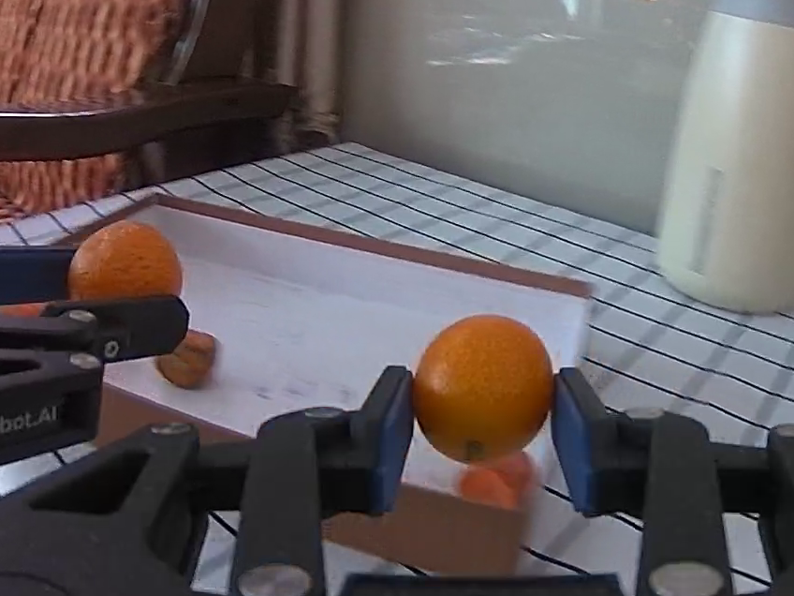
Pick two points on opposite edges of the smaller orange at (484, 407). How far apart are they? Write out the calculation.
Physical span ~ 3.0 cm
Endpoints: (484, 315), (484, 461)
Span in the image = 461 - 315 = 146 px
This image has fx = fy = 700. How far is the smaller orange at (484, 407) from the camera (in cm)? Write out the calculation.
Depth = focal length * physical span / span in the image = 700 * 3.0 / 146 = 14.4 cm
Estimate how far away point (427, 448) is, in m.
0.333
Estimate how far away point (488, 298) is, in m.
0.443
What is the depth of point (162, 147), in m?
0.734
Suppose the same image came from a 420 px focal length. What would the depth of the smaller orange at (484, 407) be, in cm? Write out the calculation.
Depth = focal length * physical span / span in the image = 420 * 3.0 / 146 = 8.6 cm
